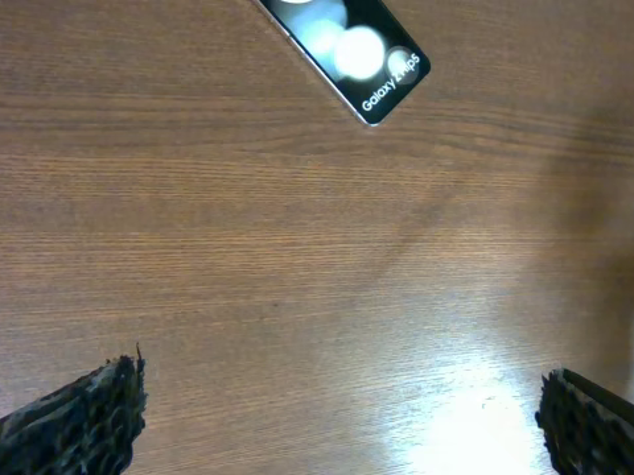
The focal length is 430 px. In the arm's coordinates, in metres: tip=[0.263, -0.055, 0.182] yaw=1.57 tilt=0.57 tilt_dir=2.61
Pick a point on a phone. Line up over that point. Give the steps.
Phone: at (348, 34)
Going straight down, the gripper lands at: (256, 297)
Error right in the image: about 0.058 m
Error up in the image: about 0.180 m
Image right, in the arm's axes = (cos(yaw), sin(yaw)) = (cos(1.57), sin(1.57)) = (0.001, 1.000)
Image up, in the arm's axes = (-sin(yaw), cos(yaw)) = (-1.000, 0.001)
Move = error right * image right + error up * image up = 0.058 * (0.001, 1.000) + 0.180 * (-1.000, 0.001) = (-0.180, 0.058) m
New position = tip + move = (0.263, -0.055) + (-0.180, 0.058) = (0.083, 0.003) m
Length of the move = sqrt((-0.180)^2 + 0.058^2) = 0.189 m
Lined up already (within 0.02 m)? 0.189 >= 0.02, so no
